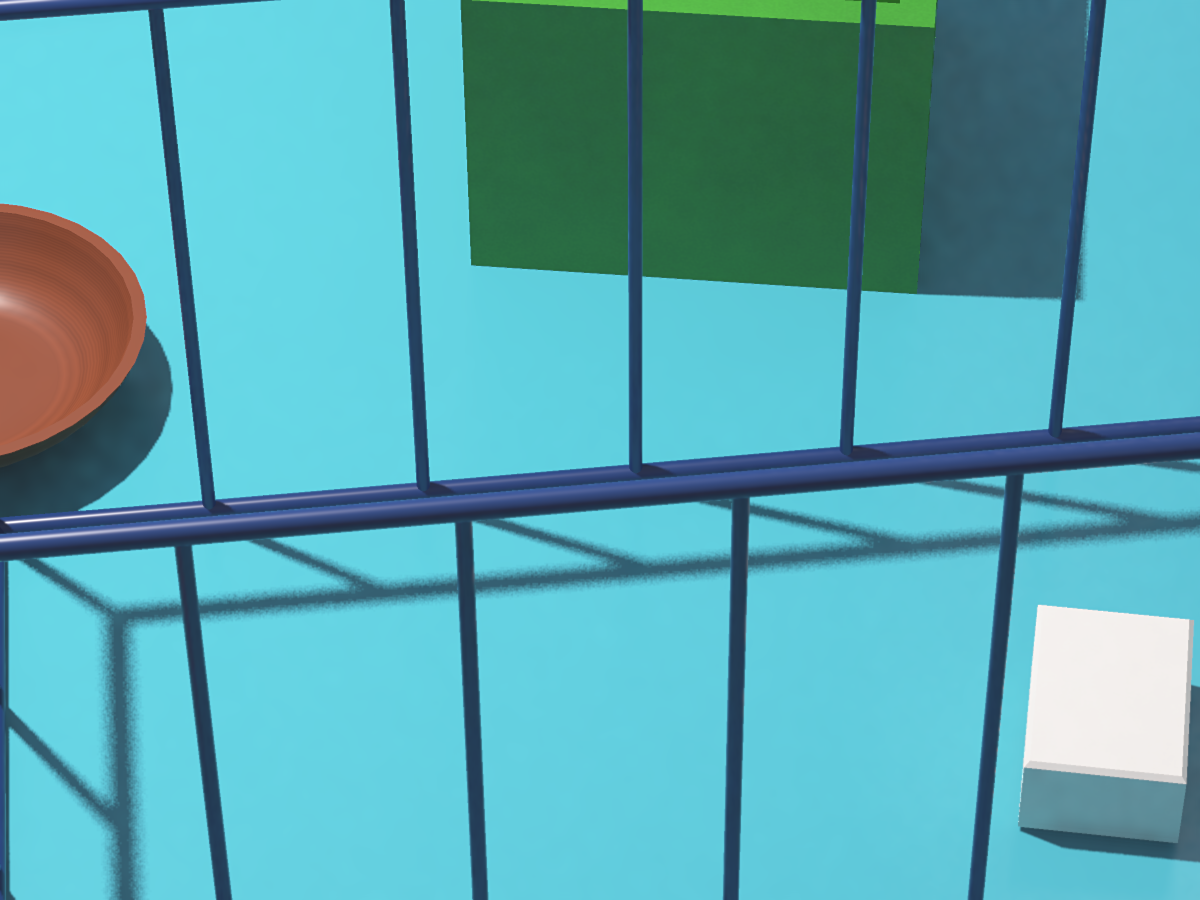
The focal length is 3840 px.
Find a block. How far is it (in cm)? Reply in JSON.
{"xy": [1107, 724], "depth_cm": 77.2}
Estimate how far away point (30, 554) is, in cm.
63.6
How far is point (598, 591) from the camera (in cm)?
82.8
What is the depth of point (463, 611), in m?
0.658
